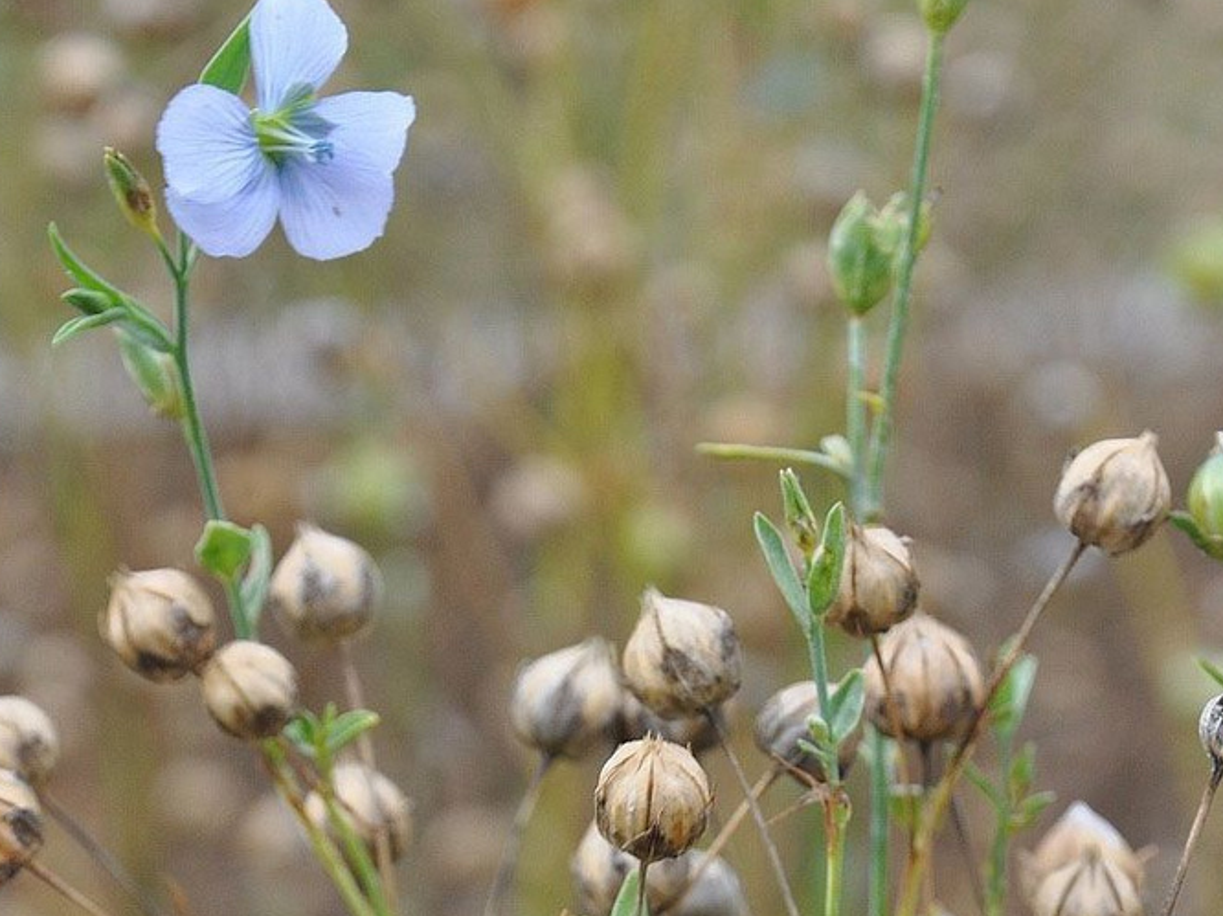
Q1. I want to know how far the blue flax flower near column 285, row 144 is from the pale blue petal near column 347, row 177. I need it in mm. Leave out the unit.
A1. 5

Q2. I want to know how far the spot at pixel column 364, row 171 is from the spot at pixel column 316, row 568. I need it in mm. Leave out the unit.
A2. 29

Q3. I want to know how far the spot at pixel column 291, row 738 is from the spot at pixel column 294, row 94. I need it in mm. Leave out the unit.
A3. 43

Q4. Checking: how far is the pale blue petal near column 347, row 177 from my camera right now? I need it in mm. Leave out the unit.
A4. 229

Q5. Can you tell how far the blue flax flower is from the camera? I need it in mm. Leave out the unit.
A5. 230

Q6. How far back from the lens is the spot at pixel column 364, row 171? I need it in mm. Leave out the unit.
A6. 228

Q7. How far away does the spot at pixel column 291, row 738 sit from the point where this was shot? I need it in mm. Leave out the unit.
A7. 228

